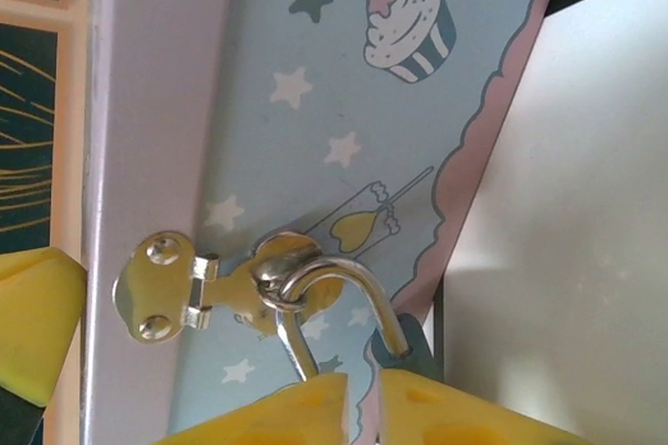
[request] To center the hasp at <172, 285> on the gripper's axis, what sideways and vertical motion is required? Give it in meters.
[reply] Left: 0.034 m and up: 0.021 m
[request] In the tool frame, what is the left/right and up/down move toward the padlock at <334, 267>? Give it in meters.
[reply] Left: 0.006 m and up: 0.020 m
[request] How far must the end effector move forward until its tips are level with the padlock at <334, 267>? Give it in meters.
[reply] Around 0.013 m
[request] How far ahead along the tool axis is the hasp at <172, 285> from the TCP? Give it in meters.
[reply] Around 0.006 m
